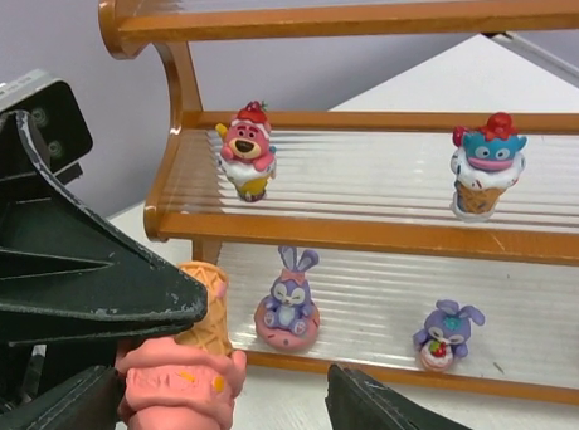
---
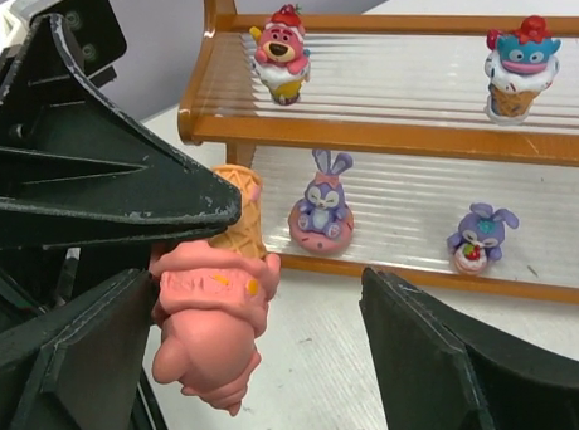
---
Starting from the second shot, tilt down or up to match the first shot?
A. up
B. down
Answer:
A. up
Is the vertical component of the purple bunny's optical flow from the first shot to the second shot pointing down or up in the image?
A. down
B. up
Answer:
B. up
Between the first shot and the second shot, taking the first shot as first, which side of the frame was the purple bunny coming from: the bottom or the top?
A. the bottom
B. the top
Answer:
A. the bottom
